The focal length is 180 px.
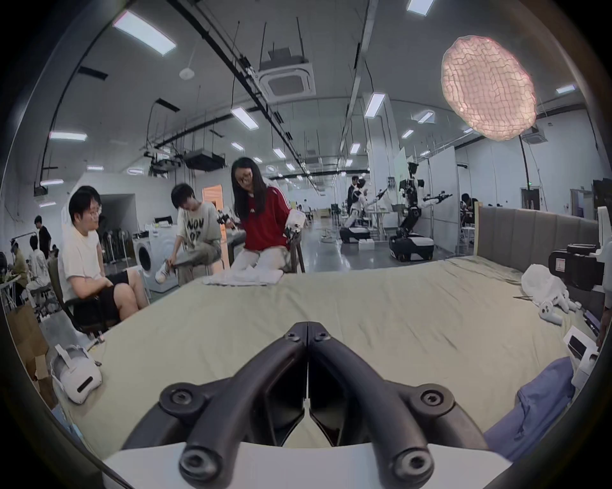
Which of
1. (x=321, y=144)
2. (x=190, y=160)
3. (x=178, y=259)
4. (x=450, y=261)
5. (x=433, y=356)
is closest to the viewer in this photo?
(x=433, y=356)

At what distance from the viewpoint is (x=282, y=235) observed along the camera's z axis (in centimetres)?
130.8

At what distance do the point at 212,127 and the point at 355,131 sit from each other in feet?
17.893

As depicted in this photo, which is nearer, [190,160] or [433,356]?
[433,356]

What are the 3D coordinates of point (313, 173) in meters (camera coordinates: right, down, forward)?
(0.304, -2.984, 7.169)

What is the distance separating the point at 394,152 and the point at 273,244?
581.7 cm

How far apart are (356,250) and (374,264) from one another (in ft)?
2.934

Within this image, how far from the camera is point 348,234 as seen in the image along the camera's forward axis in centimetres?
398.6

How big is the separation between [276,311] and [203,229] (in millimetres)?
1246

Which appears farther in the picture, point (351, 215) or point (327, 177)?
point (327, 177)

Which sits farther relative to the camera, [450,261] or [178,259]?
[178,259]

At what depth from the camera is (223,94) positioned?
11.827 feet

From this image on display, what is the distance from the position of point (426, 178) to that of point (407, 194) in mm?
1152

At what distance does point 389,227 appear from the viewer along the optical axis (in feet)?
16.424

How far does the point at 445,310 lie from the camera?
1.553 ft

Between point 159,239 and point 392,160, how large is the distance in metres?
6.387

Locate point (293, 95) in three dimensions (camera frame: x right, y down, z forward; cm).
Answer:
(-25.2, -295.6, 276.0)

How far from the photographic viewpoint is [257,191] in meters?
1.177

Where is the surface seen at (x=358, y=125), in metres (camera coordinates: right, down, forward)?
(1.942, -4.479, 5.639)

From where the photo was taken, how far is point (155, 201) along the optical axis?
16.866 feet

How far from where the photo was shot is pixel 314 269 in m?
2.723

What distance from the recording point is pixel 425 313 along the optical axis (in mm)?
495

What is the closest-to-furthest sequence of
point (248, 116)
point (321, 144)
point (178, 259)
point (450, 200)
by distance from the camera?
point (178, 259)
point (450, 200)
point (248, 116)
point (321, 144)
